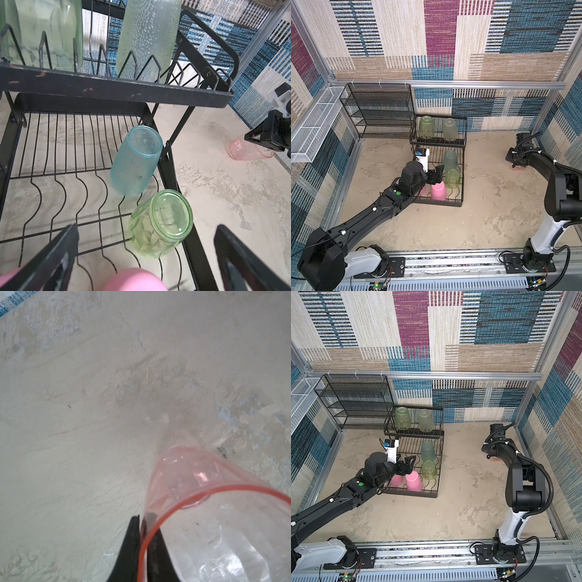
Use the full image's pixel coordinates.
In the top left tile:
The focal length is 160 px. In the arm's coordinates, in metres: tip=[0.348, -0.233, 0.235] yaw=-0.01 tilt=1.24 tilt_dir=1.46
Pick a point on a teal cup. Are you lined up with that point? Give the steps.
Teal cup: pixel (136, 161)
Spot straight below the gripper: (103, 277)
Gap right in the picture ≈ 0.015 m
Gap up in the picture ≈ 0.118 m
Picture right, in the arm's axes = (cos(yaw), sin(yaw)) = (cos(-0.01), sin(-0.01)) = (1.000, -0.010)
Picture up, in the arm's axes = (-sin(yaw), cos(yaw)) = (0.010, 1.000)
Move = gap right * picture right + gap up * picture up = 0.015 * (1.000, -0.010) + 0.118 * (0.010, 1.000) = (0.016, 0.118) m
New position = tip + move = (0.348, -0.233) + (0.016, 0.118) = (0.364, -0.115) m
Distance to move = sqrt(0.016^2 + 0.118^2) = 0.119 m
Lined up (within 0.02 m)? 0.119 >= 0.02, so no
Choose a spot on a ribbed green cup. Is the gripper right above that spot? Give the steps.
Ribbed green cup: pixel (161, 224)
Spot straight below the gripper: (103, 277)
Gap right in the picture ≈ 0.056 m
Gap up in the picture ≈ 0.044 m
Picture right, in the arm's axes = (cos(yaw), sin(yaw)) = (cos(-0.01), sin(-0.01)) = (1.000, -0.010)
Picture up, in the arm's axes = (-sin(yaw), cos(yaw)) = (0.010, 1.000)
Move = gap right * picture right + gap up * picture up = 0.056 * (1.000, -0.010) + 0.044 * (0.010, 1.000) = (0.056, 0.043) m
New position = tip + move = (0.348, -0.233) + (0.056, 0.043) = (0.404, -0.190) m
Distance to move = sqrt(0.056^2 + 0.043^2) = 0.071 m
Lined up (within 0.02 m)? 0.071 >= 0.02, so no
